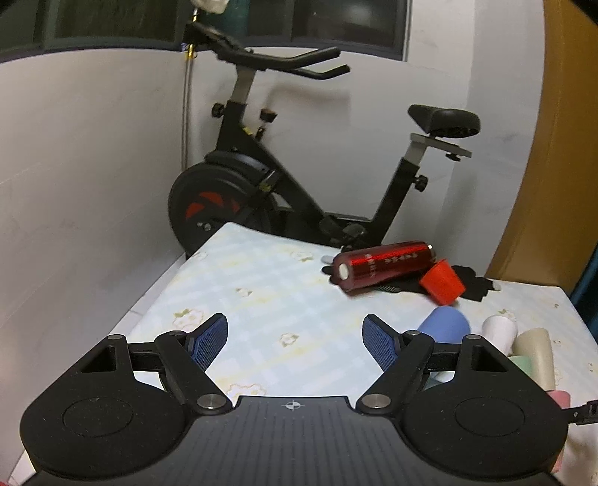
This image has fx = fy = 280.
<question>how wide the red metallic cylinder at pixel [355, 268] is? A rough figure will do.</question>
<answer>Approx. 2 inches.</answer>
<question>Guess how far the red metallic cylinder at pixel [355, 268] is from the lens. A rough figure will do.</question>
<answer>Approx. 16 inches.</answer>
<question>farther from camera: the blue cup at pixel [445, 323] or the exercise bike at pixel [235, 184]?</question>
<answer>The exercise bike.</answer>
